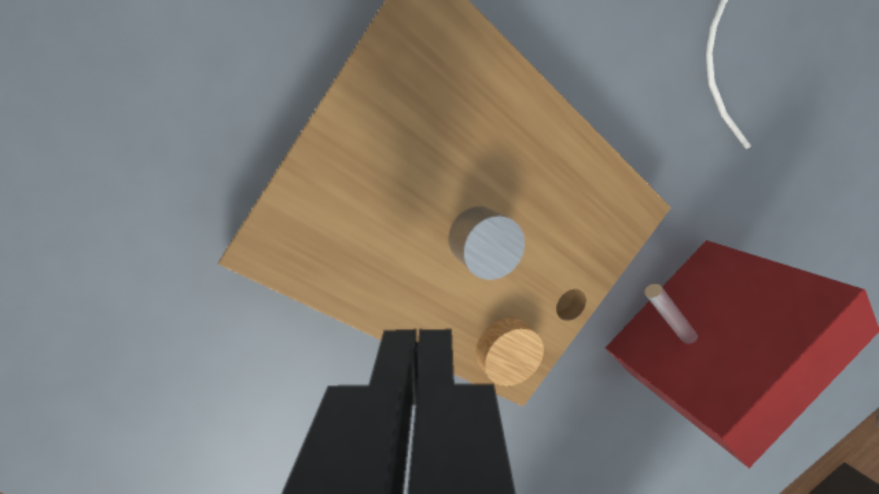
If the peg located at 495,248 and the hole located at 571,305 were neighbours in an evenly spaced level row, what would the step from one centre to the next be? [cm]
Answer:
~7.4 centimeters
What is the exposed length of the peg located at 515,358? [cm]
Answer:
~1.2 centimeters
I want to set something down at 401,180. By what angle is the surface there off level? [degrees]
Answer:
~0 degrees
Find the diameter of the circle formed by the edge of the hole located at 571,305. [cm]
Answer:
~1.9 centimeters
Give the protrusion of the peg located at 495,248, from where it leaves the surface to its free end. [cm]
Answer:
~2.0 centimeters
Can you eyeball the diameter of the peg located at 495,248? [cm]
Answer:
~2.9 centimeters
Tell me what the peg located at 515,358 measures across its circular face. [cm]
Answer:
~3.3 centimeters
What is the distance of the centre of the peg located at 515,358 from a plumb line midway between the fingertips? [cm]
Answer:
~6.8 centimeters
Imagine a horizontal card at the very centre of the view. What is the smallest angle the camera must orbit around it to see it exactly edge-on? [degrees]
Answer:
~65 degrees
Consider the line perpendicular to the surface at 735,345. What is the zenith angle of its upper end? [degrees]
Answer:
~90 degrees
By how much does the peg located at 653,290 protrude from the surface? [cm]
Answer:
~4.8 centimeters
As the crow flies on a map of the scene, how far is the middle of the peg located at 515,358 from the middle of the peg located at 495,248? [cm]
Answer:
~6.6 centimeters
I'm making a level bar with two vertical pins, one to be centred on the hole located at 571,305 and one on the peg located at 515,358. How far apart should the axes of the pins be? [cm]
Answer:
~4.4 centimeters
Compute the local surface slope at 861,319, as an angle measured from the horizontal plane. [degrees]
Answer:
~0 degrees
